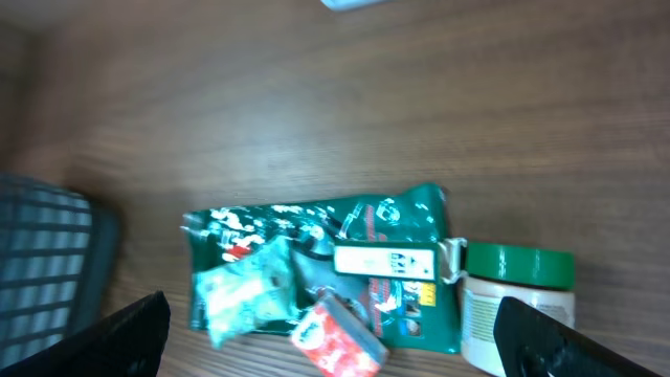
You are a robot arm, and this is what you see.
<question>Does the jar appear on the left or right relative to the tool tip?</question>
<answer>right</answer>
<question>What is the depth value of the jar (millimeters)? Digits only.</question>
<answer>208</answer>
